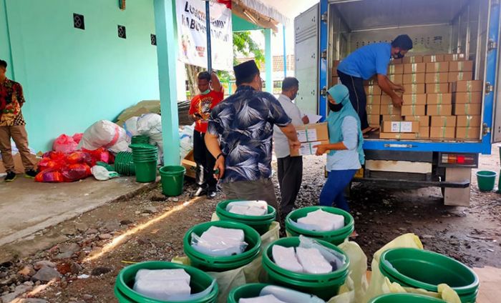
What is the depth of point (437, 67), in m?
4.473
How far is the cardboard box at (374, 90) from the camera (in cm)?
472.3
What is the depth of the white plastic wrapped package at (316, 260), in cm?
129.8
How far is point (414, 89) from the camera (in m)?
4.566
